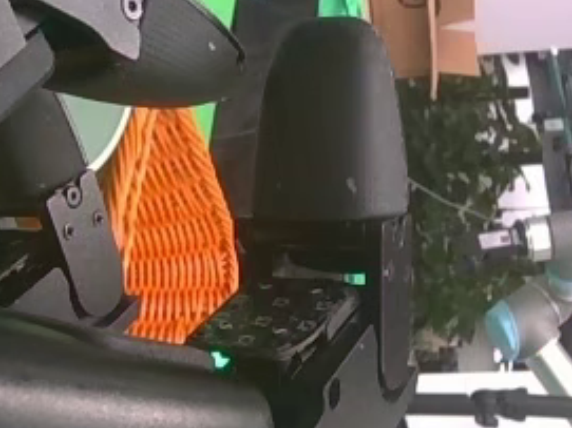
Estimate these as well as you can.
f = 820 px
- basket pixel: (172, 235)
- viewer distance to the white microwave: white microwave not visible
